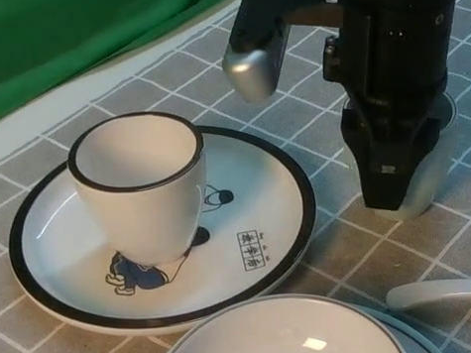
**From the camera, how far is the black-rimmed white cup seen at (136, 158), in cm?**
Around 54.1 cm.

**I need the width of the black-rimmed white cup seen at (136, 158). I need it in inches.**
2.8 in

